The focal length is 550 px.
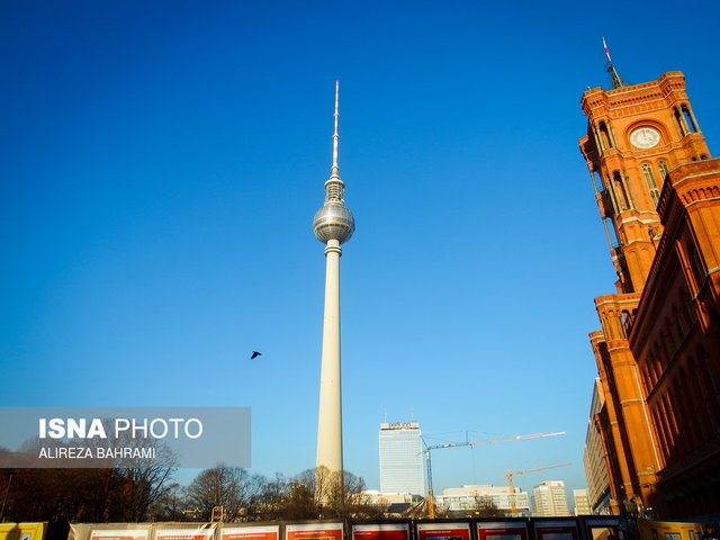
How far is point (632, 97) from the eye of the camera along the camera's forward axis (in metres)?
60.3

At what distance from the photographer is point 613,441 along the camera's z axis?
181 ft

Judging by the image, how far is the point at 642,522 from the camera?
18.0 m

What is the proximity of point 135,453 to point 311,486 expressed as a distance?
2829 cm

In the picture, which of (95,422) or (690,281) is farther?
(95,422)

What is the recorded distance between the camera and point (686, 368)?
32000 mm

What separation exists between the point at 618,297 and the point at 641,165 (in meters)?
15.8

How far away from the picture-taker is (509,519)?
55.9ft

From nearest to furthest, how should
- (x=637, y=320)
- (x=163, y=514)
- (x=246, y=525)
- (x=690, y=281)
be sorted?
(x=246, y=525), (x=690, y=281), (x=637, y=320), (x=163, y=514)

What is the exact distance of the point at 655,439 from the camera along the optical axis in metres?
44.2

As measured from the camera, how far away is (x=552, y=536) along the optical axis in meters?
17.2

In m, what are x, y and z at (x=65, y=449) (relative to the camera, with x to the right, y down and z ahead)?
(-31.30, 19.09, 58.94)

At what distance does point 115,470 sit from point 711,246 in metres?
59.9

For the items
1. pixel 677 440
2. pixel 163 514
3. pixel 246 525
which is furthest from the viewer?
pixel 163 514

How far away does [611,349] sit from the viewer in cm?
4888

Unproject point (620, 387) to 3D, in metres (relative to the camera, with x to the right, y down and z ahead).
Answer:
(22.23, 10.03, 47.28)

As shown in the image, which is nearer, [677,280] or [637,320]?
[677,280]

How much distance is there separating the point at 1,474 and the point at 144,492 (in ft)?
47.4

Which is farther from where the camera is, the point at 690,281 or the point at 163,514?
the point at 163,514

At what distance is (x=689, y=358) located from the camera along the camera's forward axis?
31.5 metres

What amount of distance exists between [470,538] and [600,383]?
1730 inches

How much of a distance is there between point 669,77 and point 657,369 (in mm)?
35601

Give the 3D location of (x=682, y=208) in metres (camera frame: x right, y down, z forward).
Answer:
(15.79, -3.00, 27.14)
